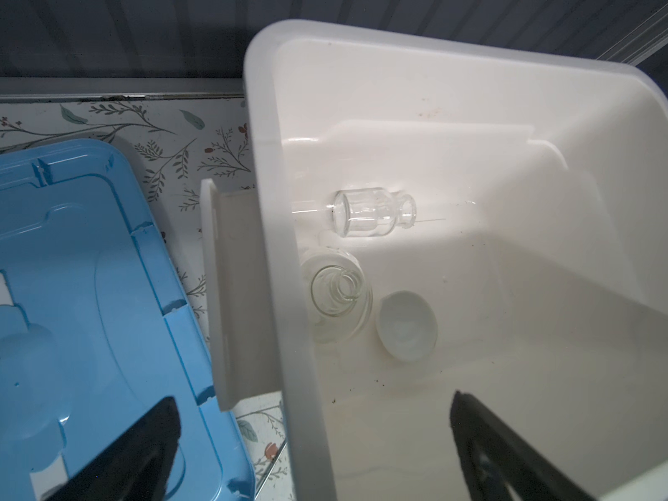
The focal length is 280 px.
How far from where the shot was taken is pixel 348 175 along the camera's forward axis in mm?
263

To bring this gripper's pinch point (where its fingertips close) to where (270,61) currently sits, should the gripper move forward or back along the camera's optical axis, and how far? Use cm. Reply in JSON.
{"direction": "forward", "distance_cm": 4.0}

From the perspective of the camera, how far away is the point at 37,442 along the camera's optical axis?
187 millimetres

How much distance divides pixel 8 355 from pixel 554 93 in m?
0.468

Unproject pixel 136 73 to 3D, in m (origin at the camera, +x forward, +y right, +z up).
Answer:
(0.303, -0.224, 0.187)

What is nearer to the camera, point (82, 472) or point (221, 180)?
point (82, 472)

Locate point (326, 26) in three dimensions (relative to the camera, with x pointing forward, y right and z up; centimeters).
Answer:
(14.6, -0.4, 10.9)

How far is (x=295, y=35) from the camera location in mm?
139

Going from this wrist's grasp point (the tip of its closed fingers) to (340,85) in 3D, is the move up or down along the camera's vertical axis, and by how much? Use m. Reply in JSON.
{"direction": "up", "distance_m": 0.143}

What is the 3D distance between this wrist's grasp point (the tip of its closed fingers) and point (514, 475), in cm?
5.5

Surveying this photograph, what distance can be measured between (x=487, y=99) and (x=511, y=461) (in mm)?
231

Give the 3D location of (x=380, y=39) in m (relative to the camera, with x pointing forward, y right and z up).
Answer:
(0.155, 0.024, 0.107)

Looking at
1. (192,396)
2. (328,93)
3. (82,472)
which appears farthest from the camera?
(192,396)

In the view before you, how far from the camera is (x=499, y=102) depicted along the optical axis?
0.761ft

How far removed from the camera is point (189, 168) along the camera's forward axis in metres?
0.278

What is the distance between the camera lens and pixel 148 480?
0.252 feet

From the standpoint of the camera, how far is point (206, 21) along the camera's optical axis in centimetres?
27.8

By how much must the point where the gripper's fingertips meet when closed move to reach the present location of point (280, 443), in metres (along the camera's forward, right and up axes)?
(0.146, -0.040, -0.105)

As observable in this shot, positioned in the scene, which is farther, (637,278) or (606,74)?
(637,278)

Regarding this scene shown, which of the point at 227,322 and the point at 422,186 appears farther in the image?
the point at 422,186

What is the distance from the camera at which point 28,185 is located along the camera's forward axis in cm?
22.4

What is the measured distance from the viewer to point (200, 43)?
29.5 centimetres

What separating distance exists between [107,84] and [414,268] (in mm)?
379

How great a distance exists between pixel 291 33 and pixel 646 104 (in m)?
0.311

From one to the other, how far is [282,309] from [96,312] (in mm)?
208

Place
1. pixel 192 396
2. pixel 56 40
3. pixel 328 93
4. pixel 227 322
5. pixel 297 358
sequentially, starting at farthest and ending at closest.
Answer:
pixel 56 40, pixel 192 396, pixel 328 93, pixel 227 322, pixel 297 358

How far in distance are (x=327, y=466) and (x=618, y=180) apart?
360mm
